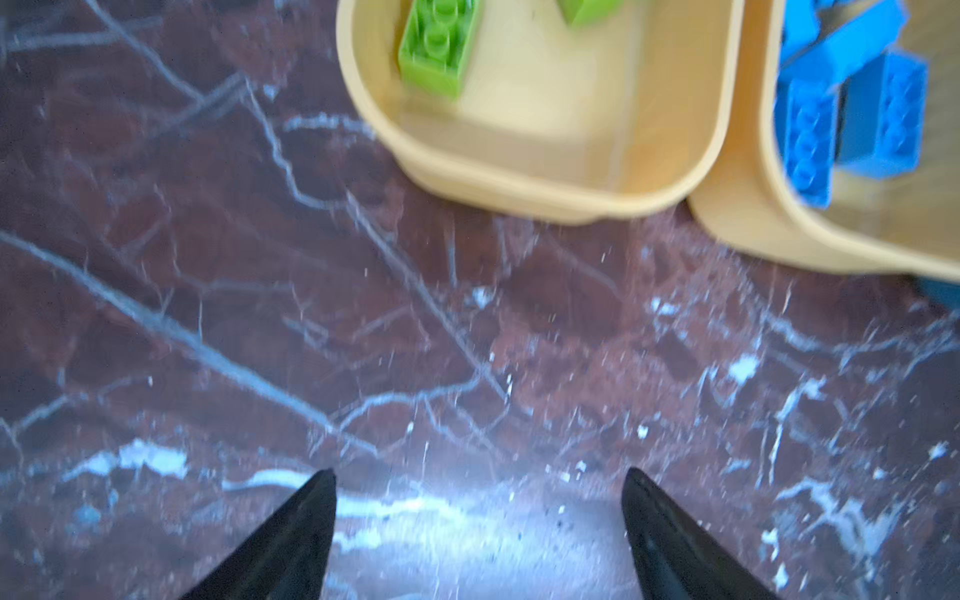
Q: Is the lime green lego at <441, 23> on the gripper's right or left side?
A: Left
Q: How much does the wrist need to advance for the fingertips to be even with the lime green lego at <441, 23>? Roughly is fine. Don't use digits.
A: Fifteen centimetres
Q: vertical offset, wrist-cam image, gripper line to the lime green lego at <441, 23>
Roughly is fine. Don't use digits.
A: Thirteen centimetres up
